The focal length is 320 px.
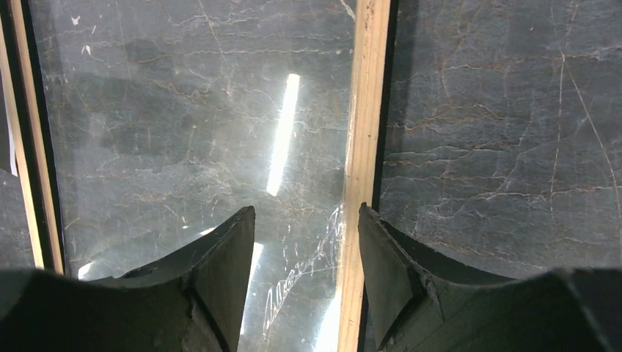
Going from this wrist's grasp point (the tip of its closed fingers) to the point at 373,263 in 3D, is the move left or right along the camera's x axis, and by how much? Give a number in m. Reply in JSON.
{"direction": "right", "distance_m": 0.024}

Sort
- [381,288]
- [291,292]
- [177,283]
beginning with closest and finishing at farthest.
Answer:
[177,283] < [381,288] < [291,292]

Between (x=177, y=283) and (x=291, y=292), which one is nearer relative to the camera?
(x=177, y=283)

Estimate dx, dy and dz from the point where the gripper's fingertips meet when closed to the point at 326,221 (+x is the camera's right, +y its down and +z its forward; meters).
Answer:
(0.012, 0.010, 0.047)

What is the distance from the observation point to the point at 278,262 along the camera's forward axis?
0.22 meters

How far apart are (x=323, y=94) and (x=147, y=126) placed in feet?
0.48

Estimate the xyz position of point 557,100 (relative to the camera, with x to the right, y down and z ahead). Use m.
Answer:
(0.109, -0.034, 0.139)

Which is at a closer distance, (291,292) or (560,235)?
(560,235)

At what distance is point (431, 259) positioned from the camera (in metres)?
0.08

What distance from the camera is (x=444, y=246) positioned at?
0.17m

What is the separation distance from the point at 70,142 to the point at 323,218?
25.3cm

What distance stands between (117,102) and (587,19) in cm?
29.4

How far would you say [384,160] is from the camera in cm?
17.5

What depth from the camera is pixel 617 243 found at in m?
0.14

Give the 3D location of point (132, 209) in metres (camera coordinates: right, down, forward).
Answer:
(-0.152, 0.028, 0.271)

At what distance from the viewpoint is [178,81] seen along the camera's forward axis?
222 mm

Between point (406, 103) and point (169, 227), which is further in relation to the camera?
point (169, 227)

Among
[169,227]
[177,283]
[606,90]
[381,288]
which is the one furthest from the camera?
[169,227]

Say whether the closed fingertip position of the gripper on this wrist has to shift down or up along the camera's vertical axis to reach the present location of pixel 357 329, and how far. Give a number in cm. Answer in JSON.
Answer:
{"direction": "down", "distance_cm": 7.2}

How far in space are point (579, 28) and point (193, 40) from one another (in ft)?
0.68

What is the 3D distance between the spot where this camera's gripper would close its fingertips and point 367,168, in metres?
0.04

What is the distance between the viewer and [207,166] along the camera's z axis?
227 millimetres

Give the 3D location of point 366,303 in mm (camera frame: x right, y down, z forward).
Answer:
(34, 74, 186)

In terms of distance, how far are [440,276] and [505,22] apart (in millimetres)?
130

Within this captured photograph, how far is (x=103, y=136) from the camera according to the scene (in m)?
0.27

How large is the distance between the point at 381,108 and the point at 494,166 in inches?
2.46

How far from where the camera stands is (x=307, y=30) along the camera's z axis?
0.582 feet
